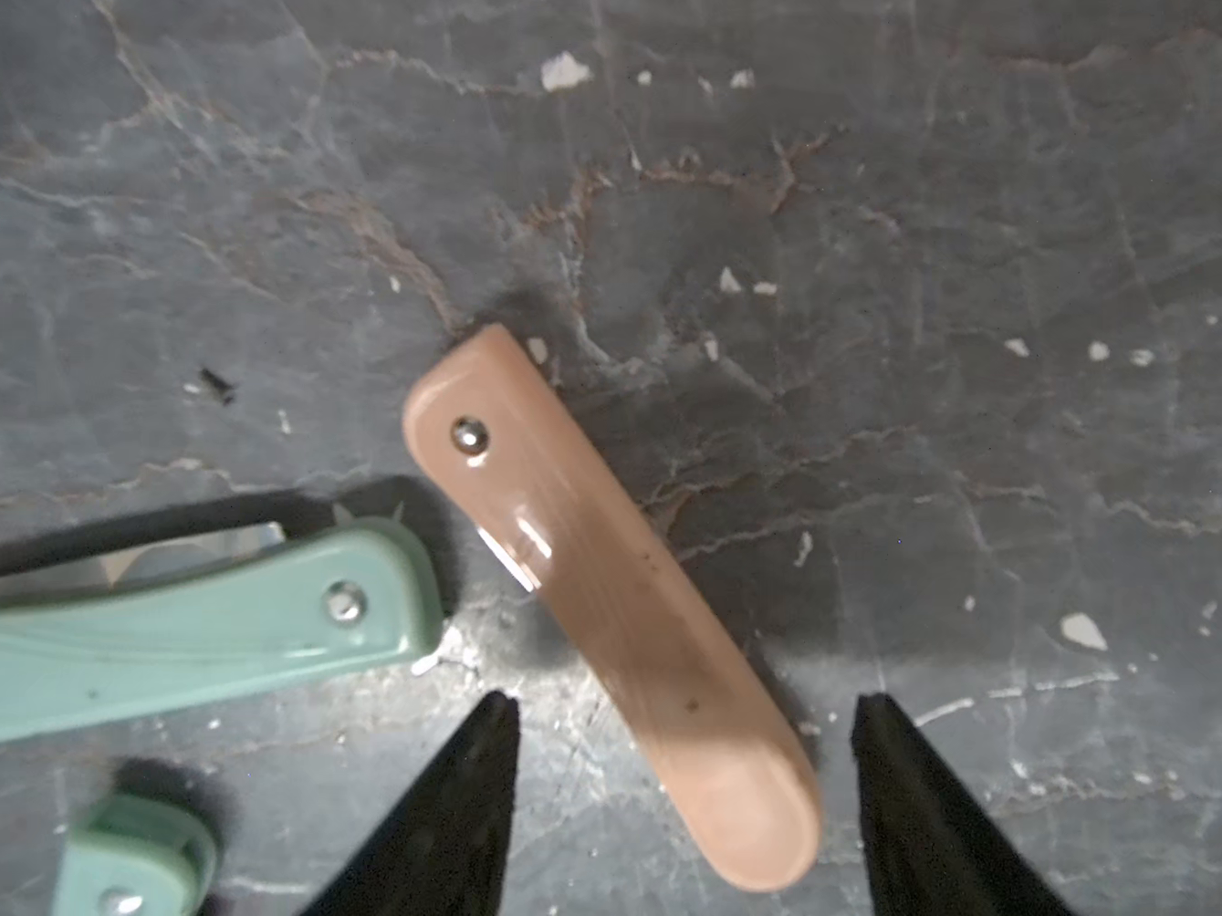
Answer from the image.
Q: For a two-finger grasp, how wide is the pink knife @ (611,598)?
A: 2.1 cm
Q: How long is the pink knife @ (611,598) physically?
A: 10.2 cm
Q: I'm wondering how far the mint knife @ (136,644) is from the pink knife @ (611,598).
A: 7.2 cm
